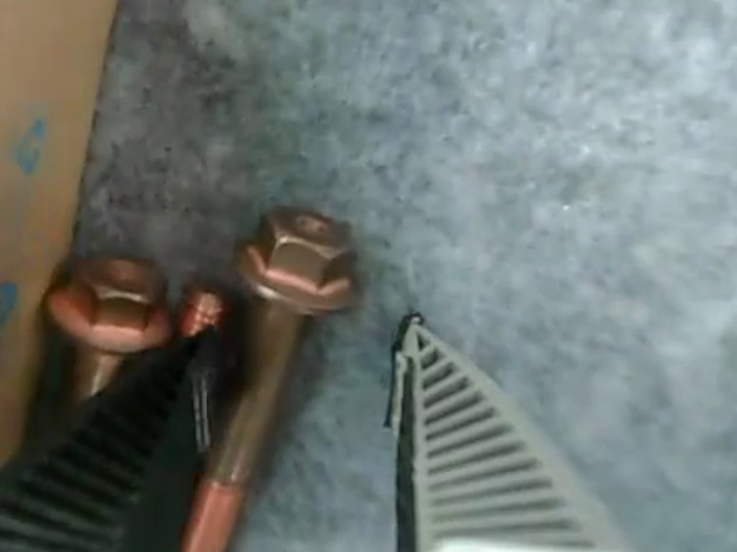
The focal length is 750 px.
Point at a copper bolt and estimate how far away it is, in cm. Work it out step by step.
Position in the image: (110, 307)
Edge pixels: (68, 334), (164, 304)
Size in the image = sqrt((164 - 68)**2 + (334 - 304)**2) = 101 px
Actual size ~ 1.5 cm
Distance = focal length * actual size / size in the image = 750 * 1.5 / 101 = 11.1 cm
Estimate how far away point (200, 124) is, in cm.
11.9
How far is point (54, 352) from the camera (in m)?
0.127
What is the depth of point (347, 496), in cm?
13.4
